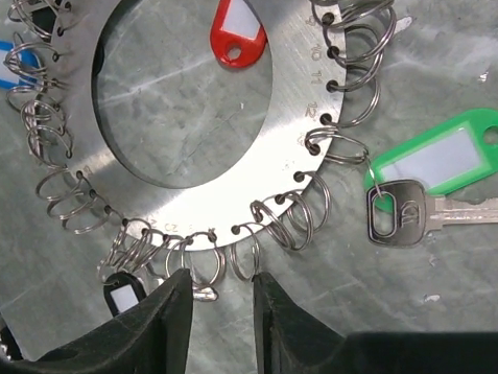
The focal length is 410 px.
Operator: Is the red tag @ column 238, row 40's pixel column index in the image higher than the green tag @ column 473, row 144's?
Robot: no
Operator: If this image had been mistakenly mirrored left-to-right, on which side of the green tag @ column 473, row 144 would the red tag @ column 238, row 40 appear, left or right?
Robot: right
